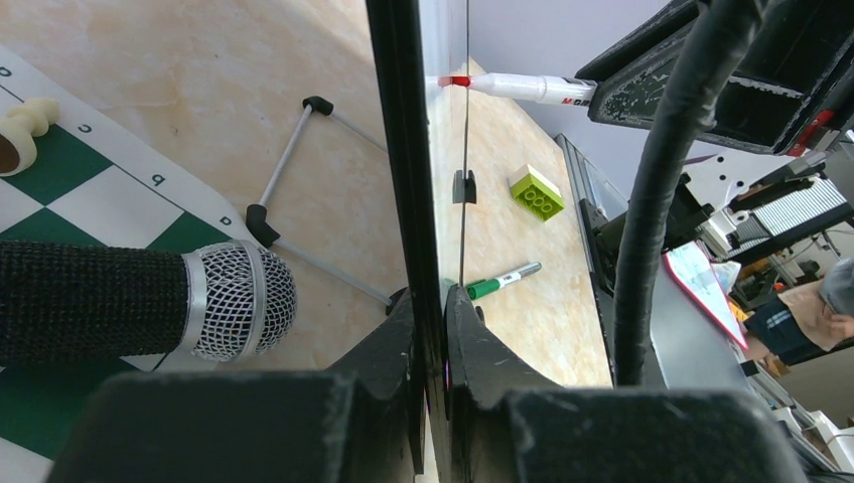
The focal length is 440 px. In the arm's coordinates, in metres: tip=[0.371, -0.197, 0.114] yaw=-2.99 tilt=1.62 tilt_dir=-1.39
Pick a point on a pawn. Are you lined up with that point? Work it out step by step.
Pawn: at (27, 120)
Where the gripper would land if it went straight down: (299, 399)
Gap right in the picture ~ -0.148 m
Gap up in the picture ~ 0.070 m
Picture right, in the arm's axes = (cos(yaw), sin(yaw)) = (cos(-2.99), sin(-2.99)) = (-0.989, -0.151)
Picture up, in the arm's axes = (-sin(yaw), cos(yaw)) = (0.151, -0.989)
Move = gap right * picture right + gap up * picture up = -0.148 * (-0.989, -0.151) + 0.070 * (0.151, -0.989) = (0.157, -0.047) m
Goal = tip + move = (0.371, -0.197) + (0.157, -0.047) = (0.528, -0.244) m
Length of the move = sqrt(0.157**2 + (-0.047)**2) = 0.164 m
Lined up (within 0.02 m)? 0.164 >= 0.02, so no
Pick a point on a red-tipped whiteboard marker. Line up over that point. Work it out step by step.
Red-tipped whiteboard marker: at (547, 90)
Where the gripper would land if it went straight down: (299, 399)
Gap right in the picture ~ 0.011 m
Gap up in the picture ~ 0.071 m
Picture right, in the arm's axes = (cos(yaw), sin(yaw)) = (cos(-2.99), sin(-2.99)) = (-0.989, -0.151)
Picture up, in the arm's axes = (-sin(yaw), cos(yaw)) = (0.151, -0.989)
Move = gap right * picture right + gap up * picture up = 0.011 * (-0.989, -0.151) + 0.071 * (0.151, -0.989) = (0.000, -0.072) m
Goal = tip + move = (0.371, -0.197) + (0.000, -0.072) = (0.371, -0.269) m
Length of the move = sqrt(0.000**2 + (-0.072)**2) = 0.072 m
Lined up before the move (within 0.02 m)? 0.072 >= 0.02, so no
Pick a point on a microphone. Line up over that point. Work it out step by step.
Microphone: at (99, 302)
Where the gripper would land if it went straight down: (299, 399)
Gap right in the picture ~ -0.089 m
Gap up in the picture ~ -0.008 m, ignoring height (the point only appears above the landing spot because of the viewpoint)
Picture right, in the arm's axes = (cos(yaw), sin(yaw)) = (cos(-2.99), sin(-2.99)) = (-0.989, -0.151)
Picture up, in the arm's axes = (-sin(yaw), cos(yaw)) = (0.151, -0.989)
Move = gap right * picture right + gap up * picture up = -0.089 * (-0.989, -0.151) + (-0.008) * (0.151, -0.989) = (0.087, 0.021) m
Goal = tip + move = (0.371, -0.197) + (0.087, 0.021) = (0.458, -0.176) m
Length of the move = sqrt(0.087**2 + 0.021**2) = 0.089 m
Lined up before the move (within 0.02 m)? 0.089 >= 0.02, so no
